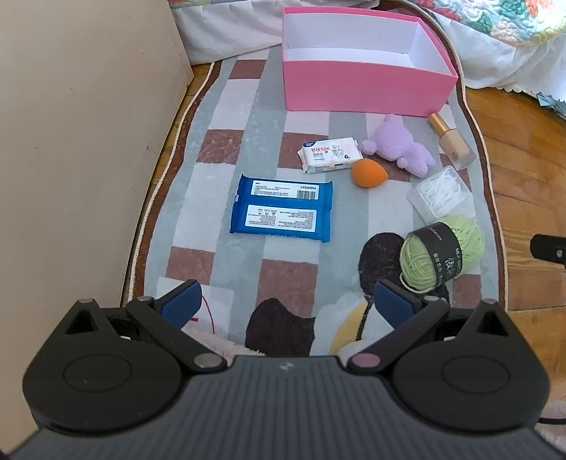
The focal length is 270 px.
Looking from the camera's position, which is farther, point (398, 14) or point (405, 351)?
point (398, 14)

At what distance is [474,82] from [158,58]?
0.644m

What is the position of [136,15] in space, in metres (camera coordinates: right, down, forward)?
(-0.206, -0.296, 0.244)

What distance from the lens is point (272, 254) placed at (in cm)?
34.0

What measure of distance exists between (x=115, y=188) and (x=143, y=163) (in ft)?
0.245

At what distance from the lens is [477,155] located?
1.248 feet

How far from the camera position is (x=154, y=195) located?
0.379m

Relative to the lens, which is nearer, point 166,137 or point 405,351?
point 405,351

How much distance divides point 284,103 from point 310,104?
5.0 centimetres

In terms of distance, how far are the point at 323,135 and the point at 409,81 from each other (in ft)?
0.540

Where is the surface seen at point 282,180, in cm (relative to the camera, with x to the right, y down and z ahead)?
(-0.1, -6.5, 35.6)

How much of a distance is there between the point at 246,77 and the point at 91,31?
32.0 cm

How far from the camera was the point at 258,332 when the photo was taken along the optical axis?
1.005 ft

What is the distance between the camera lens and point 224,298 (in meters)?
0.323

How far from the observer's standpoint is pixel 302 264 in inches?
13.13

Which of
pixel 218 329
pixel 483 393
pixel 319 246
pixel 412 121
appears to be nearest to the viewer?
pixel 483 393

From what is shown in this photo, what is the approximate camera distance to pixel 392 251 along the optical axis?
13.08 inches

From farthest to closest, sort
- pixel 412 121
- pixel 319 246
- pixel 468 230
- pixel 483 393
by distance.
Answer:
pixel 412 121 > pixel 319 246 > pixel 468 230 > pixel 483 393

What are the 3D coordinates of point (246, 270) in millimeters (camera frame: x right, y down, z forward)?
(-46, 51, 334)

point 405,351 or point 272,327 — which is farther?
point 272,327

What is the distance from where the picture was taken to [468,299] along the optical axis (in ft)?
0.996

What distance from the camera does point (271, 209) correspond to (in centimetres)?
34.4

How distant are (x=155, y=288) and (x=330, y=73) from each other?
38.5 centimetres
